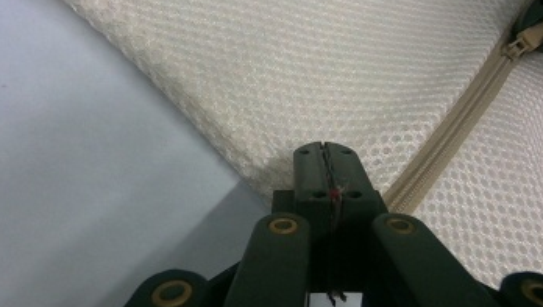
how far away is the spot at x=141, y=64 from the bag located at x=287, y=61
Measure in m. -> 0.047m.
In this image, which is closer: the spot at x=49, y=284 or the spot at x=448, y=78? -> The spot at x=49, y=284.
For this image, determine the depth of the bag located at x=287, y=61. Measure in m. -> 0.118m.
